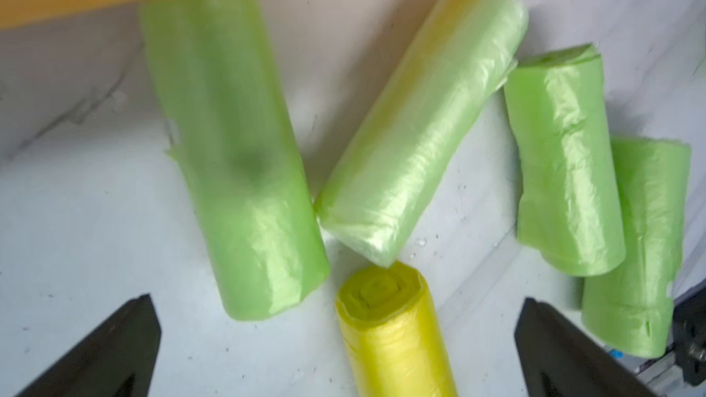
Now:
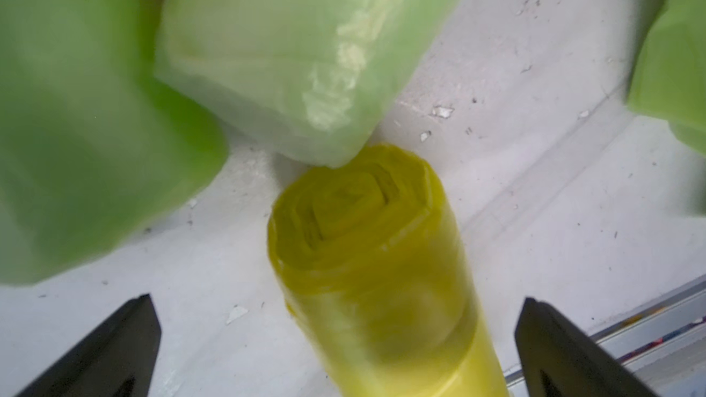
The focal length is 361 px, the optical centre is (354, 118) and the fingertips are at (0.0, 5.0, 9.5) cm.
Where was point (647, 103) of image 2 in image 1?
[525, 239]
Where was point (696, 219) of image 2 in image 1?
[572, 312]
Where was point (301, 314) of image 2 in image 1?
[358, 347]
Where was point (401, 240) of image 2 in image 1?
[411, 306]
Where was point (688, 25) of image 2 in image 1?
[533, 202]
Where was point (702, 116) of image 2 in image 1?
[547, 246]
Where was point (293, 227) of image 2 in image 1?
[351, 303]
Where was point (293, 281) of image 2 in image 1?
[358, 326]
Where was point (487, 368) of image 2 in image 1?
out of view
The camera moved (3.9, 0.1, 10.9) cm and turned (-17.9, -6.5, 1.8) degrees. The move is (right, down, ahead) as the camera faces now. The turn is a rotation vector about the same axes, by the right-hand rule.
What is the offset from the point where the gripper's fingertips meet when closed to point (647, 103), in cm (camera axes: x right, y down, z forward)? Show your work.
In image 1: (525, 239)
Lens distortion: small
With the camera's turn undone = (525, 239) rotated by (17.9, 6.5, -1.8) degrees = (570, 119)
Parallax in x = 570 - 647 = -77 px
Pixels from centre = 570 - 354 = 216 px
Depth = (focal length × move right - pixels from centre × move ahead) / parallax = (361 × 3.9 - 216 × 10.9) / (-77) = (1407.9 - 2354.4) / (-77) = -946.5 / (-77) = 12.3 cm
Right of the camera = (x - centre x) × depth / focal length = (647 - 354) × 12.3 / 361 = 10.0 cm
Down from the camera = (y - centre y) × depth / focal length = (103 - 118) × 12.3 / 361 = -0.5 cm
Offset = (right, down, depth) - fingertips = (10.0, -0.5, 12.3) - (0.0, 5.0, 9.5) = (10.0, -5.5, 2.8) cm
Is that point where the fingertips would close? no
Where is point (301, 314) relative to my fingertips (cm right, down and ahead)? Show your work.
In image 1: (358, 347)
Lens distortion: small
With the camera's turn undone = (358, 347) rotated by (17.9, 6.5, -1.8) degrees = (401, 212)
Parallax in y = 212 - 314 = -102 px
Pixels from centre = 212 - 118 = 94 px
Depth = (focal length × move down - pixels from centre × move ahead) / parallax = (361 × 0.1 - 94 × 10.9) / (-102) = (36.1 - 1024.6) / (-102) = -988.5 / (-102) = 9.7 cm
Right of the camera ≈ -1.4 cm
Down from the camera ≈ 4.9 cm
Offset = (right, down, depth) - fingertips = (-1.4, 4.9, 9.7) - (0.0, 5.0, 9.5) = (-1.4, -0.1, 0.2) cm
Is that point where the fingertips would close? yes
